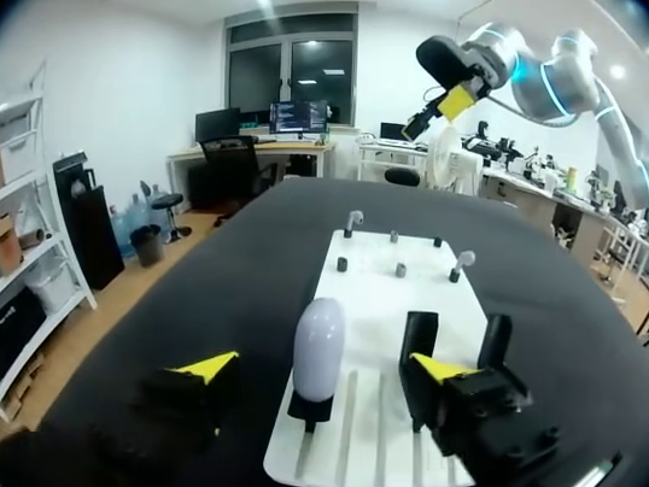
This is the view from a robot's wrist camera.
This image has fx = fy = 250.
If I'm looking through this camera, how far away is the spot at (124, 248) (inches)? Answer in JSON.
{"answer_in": 64.3}

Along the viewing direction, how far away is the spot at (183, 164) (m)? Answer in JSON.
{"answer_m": 2.480}

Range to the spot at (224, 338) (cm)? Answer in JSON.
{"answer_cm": 17.5}

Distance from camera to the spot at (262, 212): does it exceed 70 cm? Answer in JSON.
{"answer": false}

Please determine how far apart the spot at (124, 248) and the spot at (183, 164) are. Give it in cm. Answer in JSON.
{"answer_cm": 126.4}

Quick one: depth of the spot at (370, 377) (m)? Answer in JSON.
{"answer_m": 0.140}

